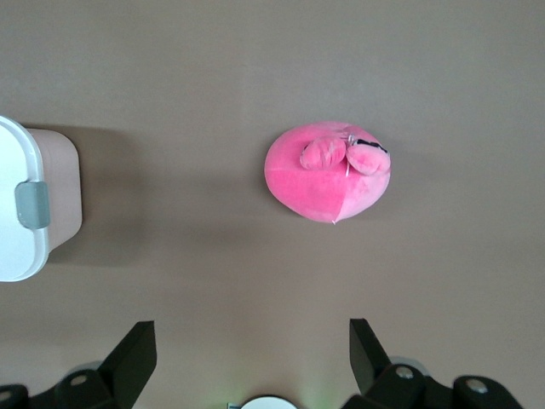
Would light from a torch held at the pink toy have to travel right or left across the picture to reach the lid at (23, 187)?
(A) right
(B) left
=> B
Seen from the camera, does reaching the pink toy from its left put the hand between the lid and the pink toy?
(A) yes
(B) no
=> A
